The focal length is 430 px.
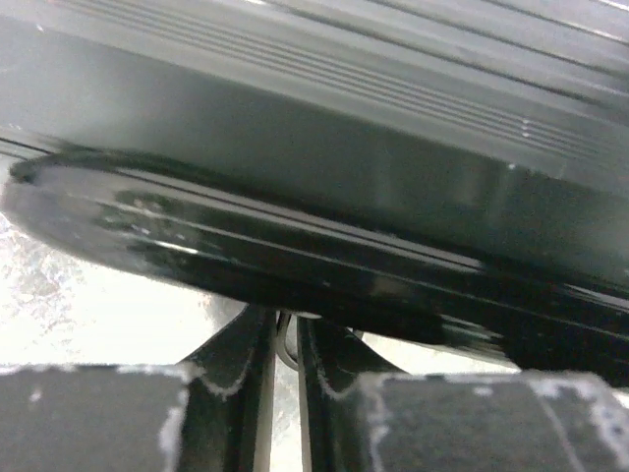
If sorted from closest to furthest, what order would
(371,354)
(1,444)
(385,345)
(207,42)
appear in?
(1,444), (371,354), (207,42), (385,345)

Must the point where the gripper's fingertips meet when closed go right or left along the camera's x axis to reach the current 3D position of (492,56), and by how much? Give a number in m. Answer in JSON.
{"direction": "right", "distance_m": 0.068}

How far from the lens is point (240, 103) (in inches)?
4.98

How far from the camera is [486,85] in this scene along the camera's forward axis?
13.9 centimetres

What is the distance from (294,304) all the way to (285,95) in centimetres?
6.7

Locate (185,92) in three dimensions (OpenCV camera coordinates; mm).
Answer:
(-39, -43, 125)

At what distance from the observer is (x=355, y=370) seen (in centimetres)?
7.4

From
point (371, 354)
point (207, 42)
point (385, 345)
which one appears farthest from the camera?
point (385, 345)

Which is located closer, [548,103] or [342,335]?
[342,335]

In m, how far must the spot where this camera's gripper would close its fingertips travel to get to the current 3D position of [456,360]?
0.070

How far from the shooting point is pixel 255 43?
130mm

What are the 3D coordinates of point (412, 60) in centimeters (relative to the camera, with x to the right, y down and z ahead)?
(3.1, -5.6, 13.6)

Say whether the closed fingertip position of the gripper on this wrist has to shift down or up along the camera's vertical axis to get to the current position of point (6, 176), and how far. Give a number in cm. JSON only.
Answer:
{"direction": "up", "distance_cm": 4.0}

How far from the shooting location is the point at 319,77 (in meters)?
0.131

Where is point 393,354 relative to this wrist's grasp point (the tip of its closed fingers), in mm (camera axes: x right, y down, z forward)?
(39, 25, 10)

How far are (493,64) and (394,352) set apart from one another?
10.5cm

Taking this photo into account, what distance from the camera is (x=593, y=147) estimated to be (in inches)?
5.57

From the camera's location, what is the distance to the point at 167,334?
0.147 m

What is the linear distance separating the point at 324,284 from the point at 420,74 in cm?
8.1

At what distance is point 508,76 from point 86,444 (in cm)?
15.2

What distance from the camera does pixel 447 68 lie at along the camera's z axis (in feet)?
0.452

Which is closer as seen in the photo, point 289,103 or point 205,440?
point 205,440

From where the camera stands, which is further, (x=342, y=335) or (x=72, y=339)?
(x=72, y=339)

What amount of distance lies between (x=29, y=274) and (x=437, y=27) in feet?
0.525

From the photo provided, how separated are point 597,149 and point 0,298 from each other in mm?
205

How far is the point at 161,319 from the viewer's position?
147 millimetres

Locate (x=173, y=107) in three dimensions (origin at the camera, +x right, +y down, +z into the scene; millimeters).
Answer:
(-42, -38, 124)
